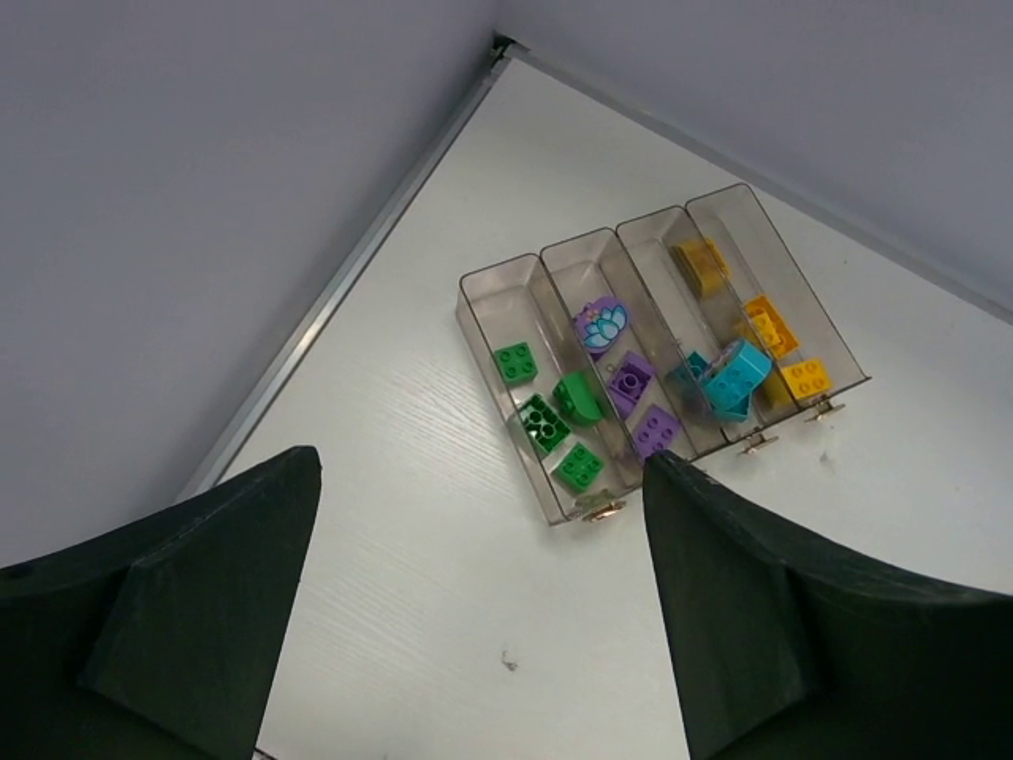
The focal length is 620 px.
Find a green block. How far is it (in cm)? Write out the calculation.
Location: (515, 363)
Edges: (510, 345), (522, 383)
Size in pixels = √((522 - 510)² + (383 - 345)²) = 40 px
True size ≈ 3.5 cm
Distance from the camera = focal length × true size / size in pixels = 620 × 3.5 / 40 = 54.2 cm
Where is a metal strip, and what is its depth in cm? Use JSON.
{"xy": [261, 396], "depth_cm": 54.6}
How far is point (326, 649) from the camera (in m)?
0.49
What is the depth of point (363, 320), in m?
0.58
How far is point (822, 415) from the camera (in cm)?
58.0
